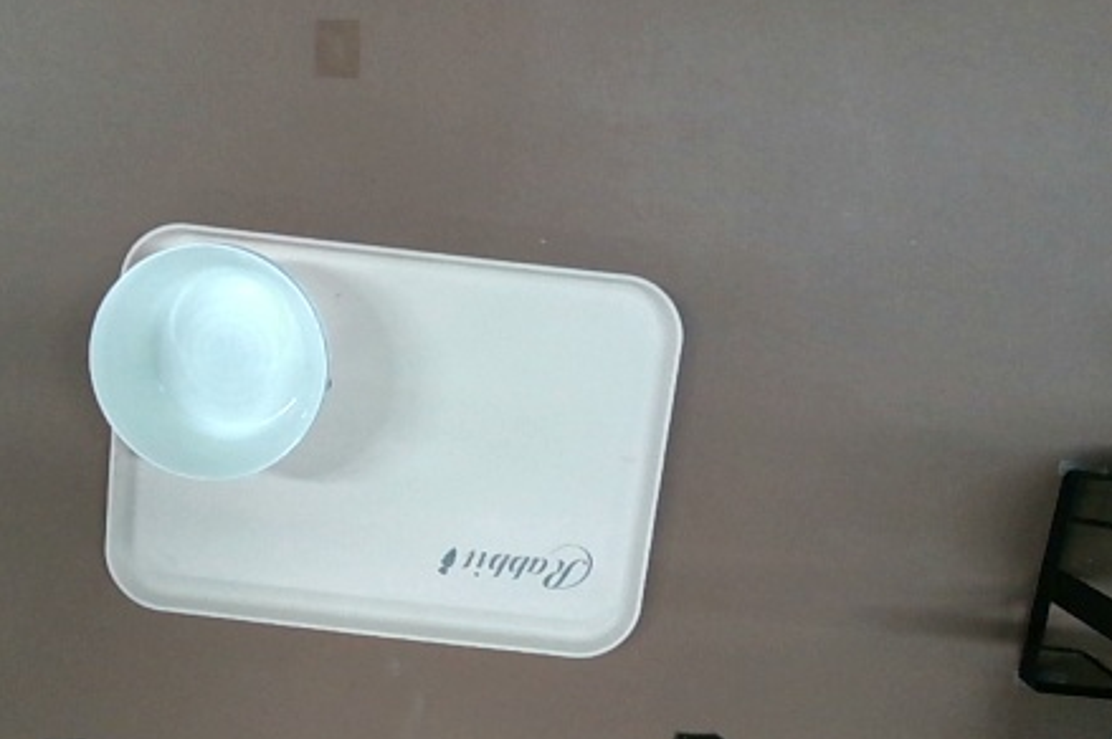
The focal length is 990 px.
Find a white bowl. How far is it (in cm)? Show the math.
Location: (208, 363)
Endpoints: (89, 361), (328, 361)
Span in pixels = 328 - 89 = 239 px
Actual span ≈ 11.6 cm
Distance from the camera = focal length · actual span / span in pixels = 990 · 11.6 / 239 = 48.1 cm
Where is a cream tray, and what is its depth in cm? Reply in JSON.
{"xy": [518, 451], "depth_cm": 54.9}
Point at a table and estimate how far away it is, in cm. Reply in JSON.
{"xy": [847, 46], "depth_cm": 51.2}
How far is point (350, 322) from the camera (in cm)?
53.9
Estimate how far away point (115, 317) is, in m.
0.480
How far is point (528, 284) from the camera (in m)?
0.534
